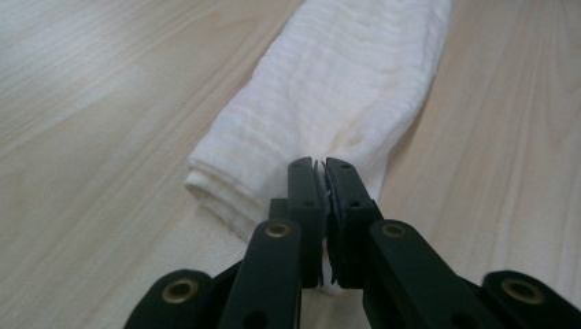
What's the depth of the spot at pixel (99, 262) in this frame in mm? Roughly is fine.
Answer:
103
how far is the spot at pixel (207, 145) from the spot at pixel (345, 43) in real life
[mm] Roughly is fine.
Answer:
112
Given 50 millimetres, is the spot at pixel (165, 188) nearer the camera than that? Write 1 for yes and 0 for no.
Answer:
0
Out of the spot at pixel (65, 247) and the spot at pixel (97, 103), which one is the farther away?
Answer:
spot at pixel (97, 103)
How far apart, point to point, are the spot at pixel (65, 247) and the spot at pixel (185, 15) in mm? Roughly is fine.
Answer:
133
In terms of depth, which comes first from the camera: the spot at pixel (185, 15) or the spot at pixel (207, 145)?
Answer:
spot at pixel (207, 145)
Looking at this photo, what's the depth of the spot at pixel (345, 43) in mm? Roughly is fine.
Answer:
171
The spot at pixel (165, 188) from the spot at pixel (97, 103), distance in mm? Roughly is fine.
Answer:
57
